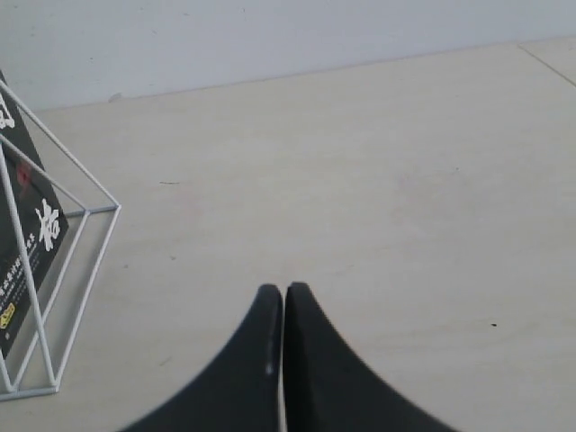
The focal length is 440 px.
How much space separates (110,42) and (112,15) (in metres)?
0.04

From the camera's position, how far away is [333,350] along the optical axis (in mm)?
84

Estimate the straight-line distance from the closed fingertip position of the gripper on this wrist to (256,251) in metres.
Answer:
0.26

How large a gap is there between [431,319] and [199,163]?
0.30 meters

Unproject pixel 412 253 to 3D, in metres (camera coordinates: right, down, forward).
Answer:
(0.100, 0.044, 0.354)

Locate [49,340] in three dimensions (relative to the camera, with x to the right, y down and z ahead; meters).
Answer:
(-0.176, 0.105, 0.331)

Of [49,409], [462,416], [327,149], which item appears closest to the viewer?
[462,416]

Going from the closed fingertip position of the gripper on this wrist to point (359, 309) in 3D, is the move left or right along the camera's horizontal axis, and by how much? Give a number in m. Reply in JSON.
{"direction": "right", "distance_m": 0.053}

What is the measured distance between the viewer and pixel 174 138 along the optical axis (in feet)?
1.80

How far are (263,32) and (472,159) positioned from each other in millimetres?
341

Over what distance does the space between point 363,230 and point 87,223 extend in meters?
0.27

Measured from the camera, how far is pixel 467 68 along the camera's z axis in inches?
24.12

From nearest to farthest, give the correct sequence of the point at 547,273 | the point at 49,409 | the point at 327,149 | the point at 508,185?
1. the point at 49,409
2. the point at 547,273
3. the point at 508,185
4. the point at 327,149

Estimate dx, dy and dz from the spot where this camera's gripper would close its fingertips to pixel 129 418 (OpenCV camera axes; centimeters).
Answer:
(-9.6, 10.4, 15.5)

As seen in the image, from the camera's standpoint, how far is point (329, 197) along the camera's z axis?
1.383 feet

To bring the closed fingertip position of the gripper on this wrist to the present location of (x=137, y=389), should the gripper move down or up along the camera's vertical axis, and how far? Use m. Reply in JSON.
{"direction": "down", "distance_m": 0.092}

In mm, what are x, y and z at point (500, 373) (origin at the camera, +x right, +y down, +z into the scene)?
(129, 106, 270)

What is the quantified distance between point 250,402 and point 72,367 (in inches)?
11.62

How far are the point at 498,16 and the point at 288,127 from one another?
1.182ft

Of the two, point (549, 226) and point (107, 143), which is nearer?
point (549, 226)

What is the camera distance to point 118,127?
0.59 meters

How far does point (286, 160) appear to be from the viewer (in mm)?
480

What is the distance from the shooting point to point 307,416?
0.07 metres

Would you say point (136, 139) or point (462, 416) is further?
point (136, 139)

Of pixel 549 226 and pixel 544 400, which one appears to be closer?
pixel 544 400

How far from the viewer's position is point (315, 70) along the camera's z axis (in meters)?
0.67

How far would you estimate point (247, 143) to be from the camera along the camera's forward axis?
0.52 m
